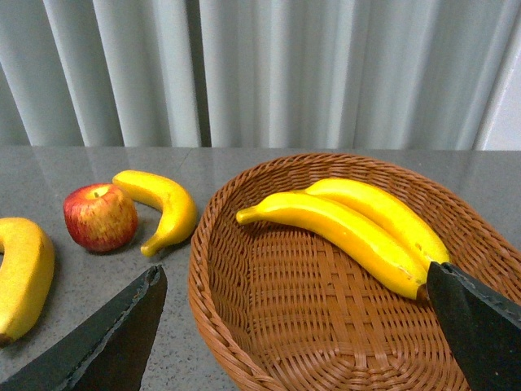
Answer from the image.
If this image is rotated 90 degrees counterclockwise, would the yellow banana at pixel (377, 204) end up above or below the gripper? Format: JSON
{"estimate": "above"}

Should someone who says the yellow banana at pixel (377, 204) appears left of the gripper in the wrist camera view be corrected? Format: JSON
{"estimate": "yes"}

